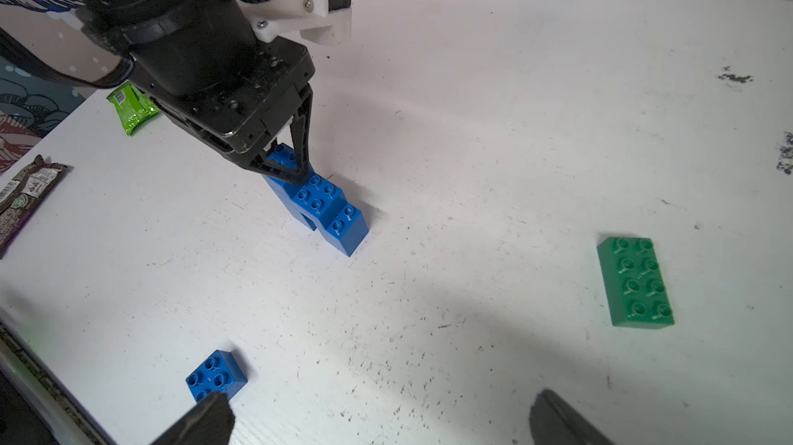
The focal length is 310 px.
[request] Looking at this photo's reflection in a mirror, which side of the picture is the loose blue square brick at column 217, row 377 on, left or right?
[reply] right
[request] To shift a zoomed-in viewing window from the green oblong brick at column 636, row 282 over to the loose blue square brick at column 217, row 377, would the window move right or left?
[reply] left
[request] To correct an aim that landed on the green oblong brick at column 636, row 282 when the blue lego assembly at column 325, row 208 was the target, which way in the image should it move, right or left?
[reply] left
